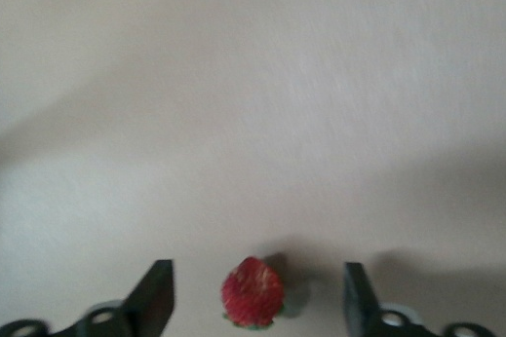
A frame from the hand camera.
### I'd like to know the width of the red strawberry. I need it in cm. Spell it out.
Three centimetres

